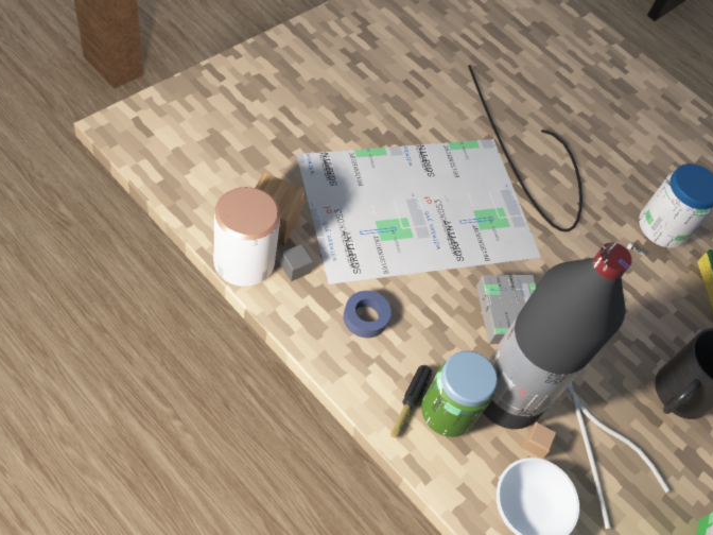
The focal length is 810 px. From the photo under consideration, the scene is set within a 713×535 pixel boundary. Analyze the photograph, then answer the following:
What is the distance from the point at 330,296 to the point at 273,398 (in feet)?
2.692

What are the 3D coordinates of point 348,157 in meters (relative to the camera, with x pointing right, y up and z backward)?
(-0.011, 0.153, -1.136)

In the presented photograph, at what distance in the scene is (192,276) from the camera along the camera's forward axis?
191.1 centimetres

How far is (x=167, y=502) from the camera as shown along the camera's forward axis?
163.1cm

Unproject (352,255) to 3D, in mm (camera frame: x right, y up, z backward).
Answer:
(-5, 16, -1050)

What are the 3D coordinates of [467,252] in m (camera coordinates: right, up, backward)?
(0.148, 0.021, -1.081)

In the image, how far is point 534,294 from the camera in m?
0.798

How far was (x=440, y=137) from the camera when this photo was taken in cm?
118.4

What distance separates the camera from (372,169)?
113.2cm

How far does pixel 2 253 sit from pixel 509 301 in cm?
131.0

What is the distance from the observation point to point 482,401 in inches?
33.72

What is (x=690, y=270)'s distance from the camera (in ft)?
3.687

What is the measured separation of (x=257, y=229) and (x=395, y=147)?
0.322 m

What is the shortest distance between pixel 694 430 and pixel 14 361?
1.361 m

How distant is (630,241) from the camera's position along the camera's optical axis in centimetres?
113.5

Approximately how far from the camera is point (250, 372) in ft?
5.924

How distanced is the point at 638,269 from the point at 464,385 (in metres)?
0.394
